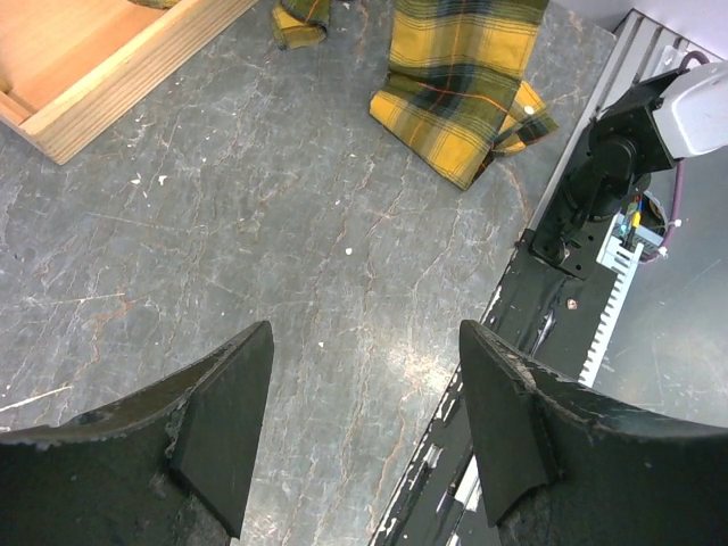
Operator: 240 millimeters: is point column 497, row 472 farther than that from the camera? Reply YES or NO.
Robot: NO.
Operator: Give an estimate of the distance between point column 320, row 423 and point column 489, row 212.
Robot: About 282 millimeters.
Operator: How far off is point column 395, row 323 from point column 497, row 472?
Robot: About 331 millimeters.
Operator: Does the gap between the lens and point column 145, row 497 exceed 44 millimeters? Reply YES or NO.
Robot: YES.
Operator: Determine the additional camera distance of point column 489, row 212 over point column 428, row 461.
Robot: About 86 millimeters.
